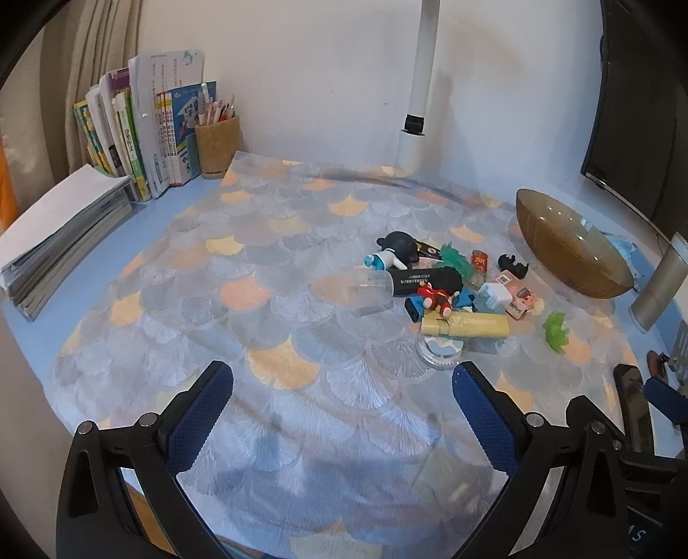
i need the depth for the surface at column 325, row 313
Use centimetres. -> 23.9
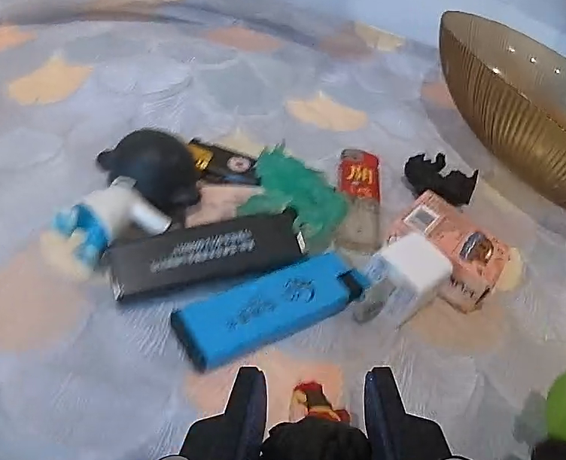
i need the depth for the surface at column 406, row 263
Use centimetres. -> 18.4
